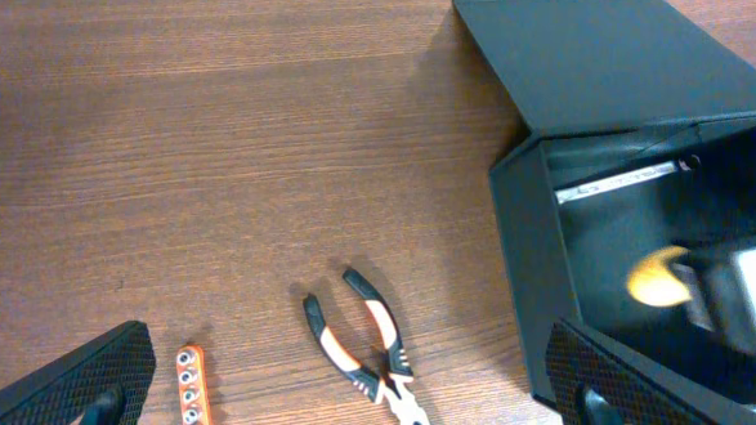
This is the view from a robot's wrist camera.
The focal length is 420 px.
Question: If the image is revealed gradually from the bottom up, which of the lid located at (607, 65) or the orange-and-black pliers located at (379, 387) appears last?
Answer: the lid

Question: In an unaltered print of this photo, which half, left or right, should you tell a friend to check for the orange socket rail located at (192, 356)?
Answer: left

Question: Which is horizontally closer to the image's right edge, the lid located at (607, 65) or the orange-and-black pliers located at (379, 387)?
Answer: the lid

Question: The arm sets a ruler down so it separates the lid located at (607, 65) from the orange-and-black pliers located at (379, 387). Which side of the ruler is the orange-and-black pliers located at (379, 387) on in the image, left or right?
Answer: left

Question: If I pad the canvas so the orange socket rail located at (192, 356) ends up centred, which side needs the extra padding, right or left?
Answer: left

